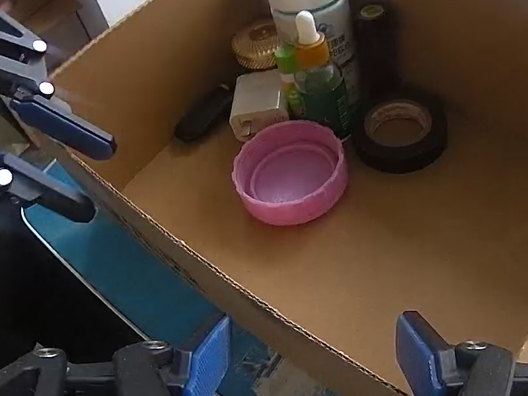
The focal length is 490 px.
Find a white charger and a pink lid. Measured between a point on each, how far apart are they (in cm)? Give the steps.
White charger: at (256, 105), depth ~ 33.3 cm
Pink lid: at (291, 172), depth ~ 32.2 cm
Offset in the image plane ~ 5.4 cm
Depth offset = 33.3 - 32.2 = 1.1 cm
Total distance = sqrt(offset in the image plane**2 + depth offset**2) = sqrt(5.4**2 + 1.1**2) = 5.5 cm
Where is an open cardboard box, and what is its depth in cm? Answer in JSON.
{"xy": [451, 283], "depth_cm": 25.9}
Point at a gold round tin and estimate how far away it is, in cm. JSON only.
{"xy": [256, 43], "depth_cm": 35.7}
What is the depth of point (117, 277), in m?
0.308
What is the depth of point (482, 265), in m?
0.260
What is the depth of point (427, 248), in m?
0.275
